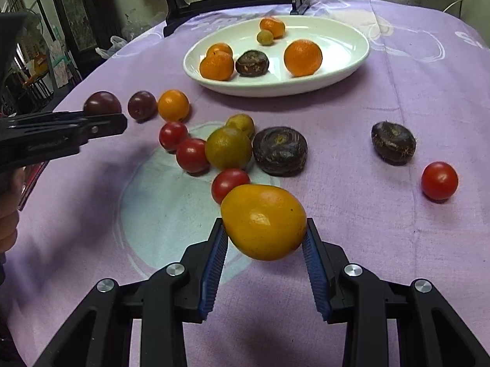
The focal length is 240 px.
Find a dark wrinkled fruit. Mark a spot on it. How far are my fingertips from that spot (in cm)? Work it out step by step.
Where the fingertips would meet: pixel (267, 230), depth: about 12.9 cm
Dark wrinkled fruit: pixel (280, 149), depth: about 18.4 cm
Forward = object depth - fingertip depth = 18.4 - 12.9 = 5.5 cm
Right of the fingertips: about 1.0 cm
Down from the fingertips: about -4.8 cm
Straight-line distance = sqrt(forward^2 + right^2 + down^2) = sqrt(5.5^2 + 1.0^2 + (-4.8)^2) = 7.4 cm
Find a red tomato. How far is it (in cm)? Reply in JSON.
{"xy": [440, 180], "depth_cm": 14.0}
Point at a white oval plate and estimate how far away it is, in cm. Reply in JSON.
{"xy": [345, 47], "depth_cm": 30.6}
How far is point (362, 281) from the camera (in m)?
0.068
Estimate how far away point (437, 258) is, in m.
0.123
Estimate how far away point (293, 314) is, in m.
0.124
